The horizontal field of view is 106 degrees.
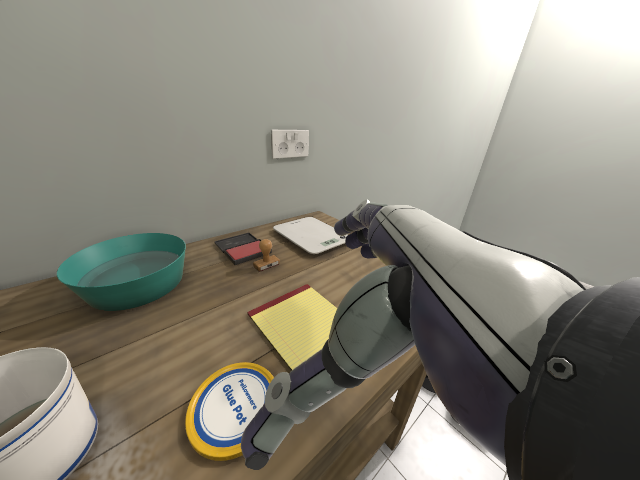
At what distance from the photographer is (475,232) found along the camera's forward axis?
2288 mm

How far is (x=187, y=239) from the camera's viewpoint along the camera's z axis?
2.308 ft

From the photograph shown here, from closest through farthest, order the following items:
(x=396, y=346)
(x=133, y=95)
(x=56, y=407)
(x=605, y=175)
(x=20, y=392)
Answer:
(x=396, y=346), (x=56, y=407), (x=20, y=392), (x=133, y=95), (x=605, y=175)

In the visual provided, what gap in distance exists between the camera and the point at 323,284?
56.3cm

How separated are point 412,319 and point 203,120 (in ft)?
2.35

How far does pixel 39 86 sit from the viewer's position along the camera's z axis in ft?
1.42

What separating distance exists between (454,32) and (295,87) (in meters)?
0.98

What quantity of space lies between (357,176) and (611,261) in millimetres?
2007

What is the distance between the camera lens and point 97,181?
0.53m

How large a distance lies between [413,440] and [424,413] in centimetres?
12.8

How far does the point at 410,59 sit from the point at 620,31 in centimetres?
150.7

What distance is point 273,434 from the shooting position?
0.345 feet

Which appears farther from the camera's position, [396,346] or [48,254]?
[48,254]

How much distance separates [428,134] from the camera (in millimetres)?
1346

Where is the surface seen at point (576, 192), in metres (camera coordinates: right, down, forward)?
(1.836, -0.340, 1.719)

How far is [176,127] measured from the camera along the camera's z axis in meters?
0.58

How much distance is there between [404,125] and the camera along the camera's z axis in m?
1.17

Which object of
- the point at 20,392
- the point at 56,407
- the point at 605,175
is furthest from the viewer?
the point at 605,175

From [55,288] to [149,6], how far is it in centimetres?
60.9

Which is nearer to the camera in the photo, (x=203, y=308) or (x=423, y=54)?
(x=203, y=308)

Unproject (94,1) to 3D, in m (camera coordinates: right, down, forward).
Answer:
(-0.409, -0.433, 0.436)

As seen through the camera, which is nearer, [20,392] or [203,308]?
[20,392]

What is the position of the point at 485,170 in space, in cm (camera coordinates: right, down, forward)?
(144.6, -60.7, 209.8)
